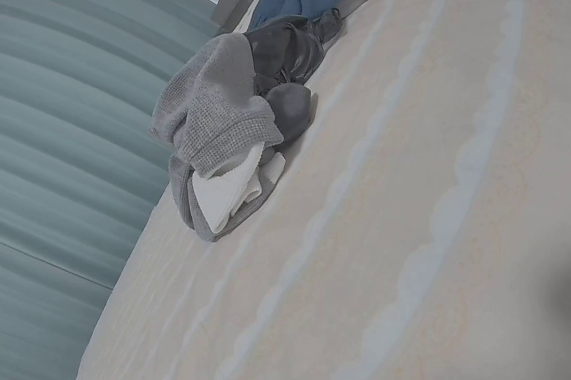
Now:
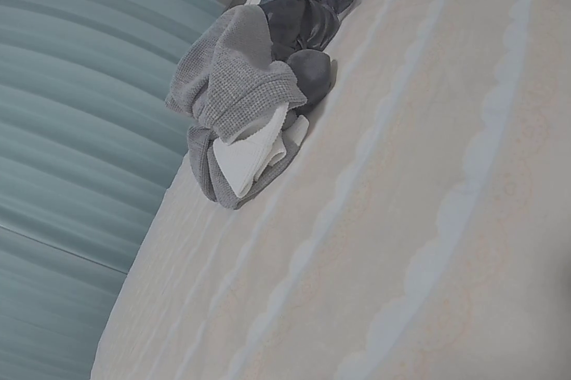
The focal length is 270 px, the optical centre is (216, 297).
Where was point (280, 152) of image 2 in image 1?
[256, 191]
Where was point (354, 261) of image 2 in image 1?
[314, 317]
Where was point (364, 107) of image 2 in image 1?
[339, 150]
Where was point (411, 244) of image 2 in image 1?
[370, 306]
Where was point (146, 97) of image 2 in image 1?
[137, 114]
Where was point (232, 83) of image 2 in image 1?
[209, 120]
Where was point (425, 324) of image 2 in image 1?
out of view
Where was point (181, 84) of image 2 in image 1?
[163, 114]
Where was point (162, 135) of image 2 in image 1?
[152, 152]
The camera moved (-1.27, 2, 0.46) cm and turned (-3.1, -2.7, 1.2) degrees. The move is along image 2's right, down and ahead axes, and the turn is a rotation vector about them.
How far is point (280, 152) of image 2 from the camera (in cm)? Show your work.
In image 1: (256, 191)
Lens distortion: too large to triangulate
Depth by eye: about 21.7 cm
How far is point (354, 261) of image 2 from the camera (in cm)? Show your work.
In image 1: (314, 317)
Lens distortion: too large to triangulate
Depth by eye: about 12.9 cm
